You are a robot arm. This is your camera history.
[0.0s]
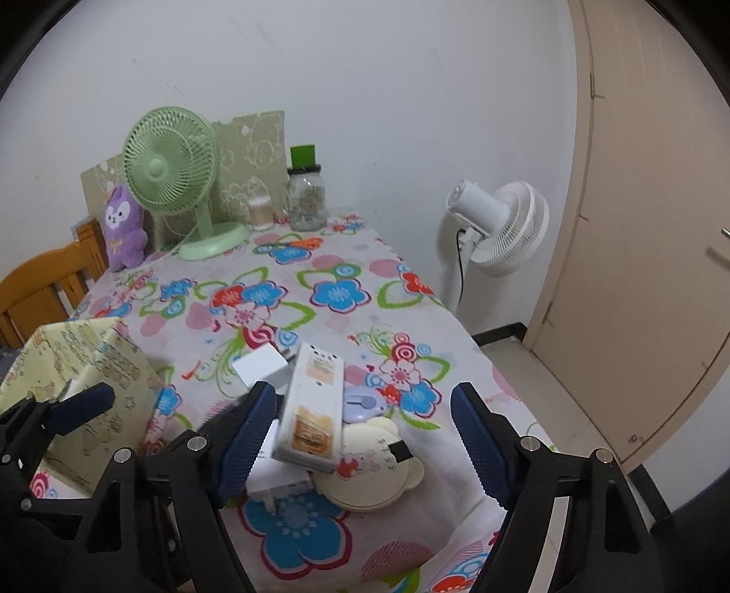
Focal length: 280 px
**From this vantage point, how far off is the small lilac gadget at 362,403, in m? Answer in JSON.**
{"value_m": 0.228}

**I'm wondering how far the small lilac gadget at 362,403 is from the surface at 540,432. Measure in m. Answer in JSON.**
{"value_m": 0.165}

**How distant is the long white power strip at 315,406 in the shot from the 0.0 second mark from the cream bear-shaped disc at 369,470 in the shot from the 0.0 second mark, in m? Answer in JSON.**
{"value_m": 0.062}

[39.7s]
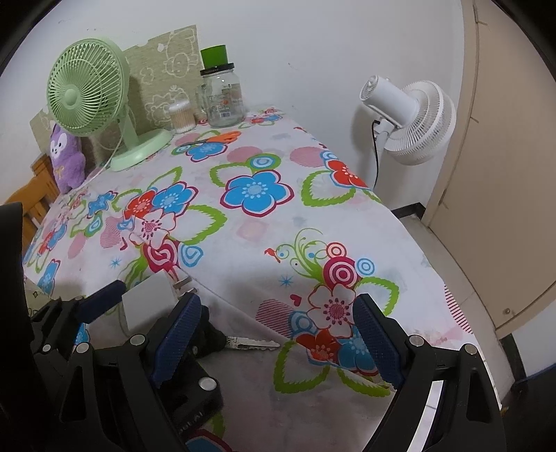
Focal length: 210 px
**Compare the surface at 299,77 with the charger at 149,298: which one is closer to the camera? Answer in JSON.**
{"value": "charger at 149,298"}

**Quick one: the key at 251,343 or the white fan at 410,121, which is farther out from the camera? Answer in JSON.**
{"value": "white fan"}

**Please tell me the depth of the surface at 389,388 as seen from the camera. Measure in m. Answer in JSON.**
{"value_m": 0.095}

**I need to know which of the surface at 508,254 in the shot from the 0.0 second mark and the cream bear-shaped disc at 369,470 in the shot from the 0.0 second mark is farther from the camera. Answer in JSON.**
{"value": "surface at 508,254 in the shot from the 0.0 second mark"}

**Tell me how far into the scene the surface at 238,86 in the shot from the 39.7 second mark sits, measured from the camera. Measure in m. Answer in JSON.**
{"value_m": 0.359}

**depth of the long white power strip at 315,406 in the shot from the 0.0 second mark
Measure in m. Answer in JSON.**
{"value_m": 0.196}

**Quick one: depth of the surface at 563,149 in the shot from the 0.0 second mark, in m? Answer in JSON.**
{"value_m": 0.740}

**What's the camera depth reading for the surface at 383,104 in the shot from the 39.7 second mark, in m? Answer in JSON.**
{"value_m": 0.421}

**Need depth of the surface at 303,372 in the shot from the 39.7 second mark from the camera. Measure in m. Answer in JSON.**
{"value_m": 0.114}

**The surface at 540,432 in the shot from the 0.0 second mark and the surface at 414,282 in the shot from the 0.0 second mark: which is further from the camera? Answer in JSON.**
{"value": "surface at 414,282 in the shot from the 0.0 second mark"}

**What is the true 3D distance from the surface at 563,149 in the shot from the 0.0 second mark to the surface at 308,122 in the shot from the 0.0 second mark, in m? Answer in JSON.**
{"value_m": 0.940}

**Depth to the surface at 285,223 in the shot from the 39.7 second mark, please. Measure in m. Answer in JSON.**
{"value_m": 0.199}

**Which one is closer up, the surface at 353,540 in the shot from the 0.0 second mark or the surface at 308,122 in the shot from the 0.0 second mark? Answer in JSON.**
{"value": "surface at 353,540 in the shot from the 0.0 second mark"}

